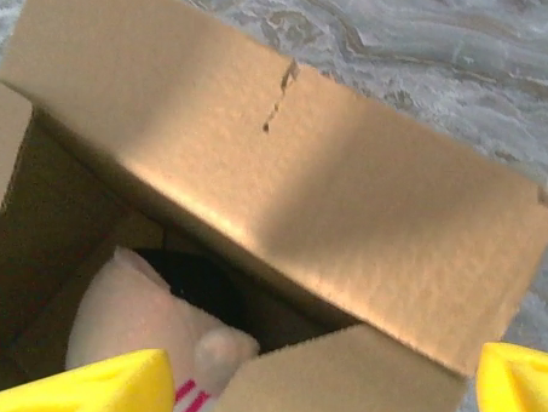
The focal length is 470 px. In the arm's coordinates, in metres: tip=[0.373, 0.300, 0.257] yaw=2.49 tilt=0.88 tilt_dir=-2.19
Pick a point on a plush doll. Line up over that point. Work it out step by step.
Plush doll: at (166, 299)
Where the gripper would land: (333, 385)
Offset right in the image ≈ -0.079 m
Offset up in the image ≈ 0.042 m
Image right, in the arm's axes = (cos(yaw), sin(yaw)) = (cos(2.49), sin(2.49)) = (-0.795, 0.606)
Image up, in the arm's axes = (-sin(yaw), cos(yaw)) = (-0.606, -0.795)
Move = offset right × image right + offset up × image up = -0.079 × (-0.795, 0.606) + 0.042 × (-0.606, -0.795) = (0.037, -0.081) m
Goal = tip + move = (0.373, 0.300) + (0.037, -0.081) = (0.410, 0.219) m
Length of the move = √(0.037² + (-0.081)²) = 0.089 m
Lined up before moving (within 0.02 m)? 0.089 ≥ 0.02, so no
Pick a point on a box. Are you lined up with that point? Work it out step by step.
Box: at (137, 124)
Where the gripper would land: (333, 385)
Offset right in the image ≈ -0.073 m
Offset up in the image ≈ 0.095 m
Image right, in the arm's axes = (cos(yaw), sin(yaw)) = (cos(2.49), sin(2.49)) = (-0.795, 0.606)
Image up, in the arm's axes = (-sin(yaw), cos(yaw)) = (-0.606, -0.795)
Move = offset right × image right + offset up × image up = -0.073 × (-0.795, 0.606) + 0.095 × (-0.606, -0.795) = (0.000, -0.120) m
Goal = tip + move = (0.373, 0.300) + (0.000, -0.120) = (0.373, 0.180) m
Length of the move = √(0.000² + (-0.120)²) = 0.120 m
Lined up (within 0.02 m)? 0.120 ≥ 0.02, so no
